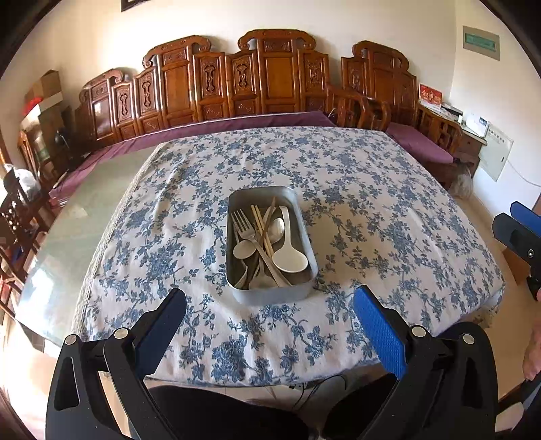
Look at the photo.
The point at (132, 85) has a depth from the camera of 1002 millimeters.
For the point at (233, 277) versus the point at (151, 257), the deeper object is the point at (151, 257).
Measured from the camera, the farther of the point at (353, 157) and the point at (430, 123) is the point at (430, 123).
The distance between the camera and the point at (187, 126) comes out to 1185 millimeters.
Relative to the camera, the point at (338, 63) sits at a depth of 1087 millimeters.
